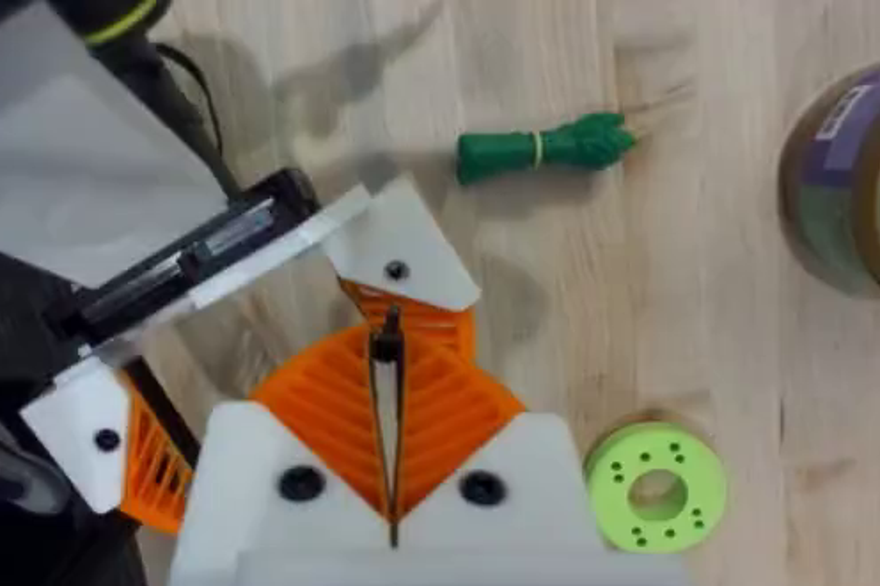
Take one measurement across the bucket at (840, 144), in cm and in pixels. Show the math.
Real size: about 13.6 cm
Opposite edges: (858, 71), (858, 293)
Size in the image = 293 - 71 = 222 px
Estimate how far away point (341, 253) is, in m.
0.238
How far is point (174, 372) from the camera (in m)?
0.436
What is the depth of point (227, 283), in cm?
22.7
